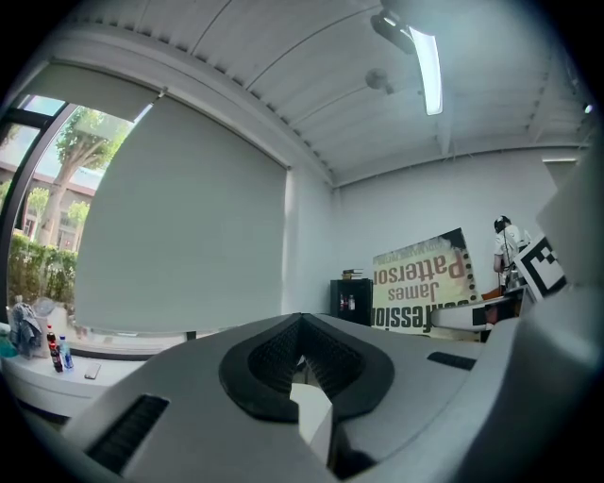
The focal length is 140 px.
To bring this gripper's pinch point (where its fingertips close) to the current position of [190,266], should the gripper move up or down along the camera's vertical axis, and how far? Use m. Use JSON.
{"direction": "down", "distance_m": 0.122}

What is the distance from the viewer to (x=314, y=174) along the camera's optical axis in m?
2.121

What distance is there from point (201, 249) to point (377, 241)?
2200 mm

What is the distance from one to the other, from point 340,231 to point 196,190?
6.859 feet

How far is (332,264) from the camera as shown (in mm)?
2175

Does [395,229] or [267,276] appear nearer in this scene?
[267,276]

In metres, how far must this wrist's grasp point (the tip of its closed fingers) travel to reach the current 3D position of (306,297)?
1.596

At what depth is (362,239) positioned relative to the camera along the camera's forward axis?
2.153m

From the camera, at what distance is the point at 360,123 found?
56.11 inches

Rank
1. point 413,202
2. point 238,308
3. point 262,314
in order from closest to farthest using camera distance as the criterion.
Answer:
point 238,308 → point 262,314 → point 413,202

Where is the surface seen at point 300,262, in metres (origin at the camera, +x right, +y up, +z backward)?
(-0.008, -0.227, -1.579)

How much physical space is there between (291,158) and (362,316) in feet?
7.352

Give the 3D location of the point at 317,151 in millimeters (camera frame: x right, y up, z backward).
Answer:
(253, 1415, -1980)

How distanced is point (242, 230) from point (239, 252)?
20.5cm

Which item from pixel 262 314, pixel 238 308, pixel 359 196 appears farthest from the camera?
pixel 359 196

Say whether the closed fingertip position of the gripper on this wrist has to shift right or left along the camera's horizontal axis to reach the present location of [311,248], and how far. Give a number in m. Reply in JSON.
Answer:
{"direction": "right", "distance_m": 0.126}

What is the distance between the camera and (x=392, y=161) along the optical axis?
6.188 feet

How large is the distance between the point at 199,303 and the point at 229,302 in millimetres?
252

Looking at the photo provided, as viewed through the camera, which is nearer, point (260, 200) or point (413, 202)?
point (260, 200)

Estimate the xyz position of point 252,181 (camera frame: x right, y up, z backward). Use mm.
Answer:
(-523, 656, -1418)

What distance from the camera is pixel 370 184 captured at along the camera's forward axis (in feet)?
7.330

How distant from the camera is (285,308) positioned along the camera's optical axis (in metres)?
1.486

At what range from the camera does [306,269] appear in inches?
65.04

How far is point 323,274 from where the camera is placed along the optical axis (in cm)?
192.5

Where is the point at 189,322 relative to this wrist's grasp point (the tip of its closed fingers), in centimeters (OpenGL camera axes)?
(-81.8, -52.5, -68.4)

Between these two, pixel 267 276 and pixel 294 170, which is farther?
pixel 294 170

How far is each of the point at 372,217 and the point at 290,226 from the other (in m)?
1.363
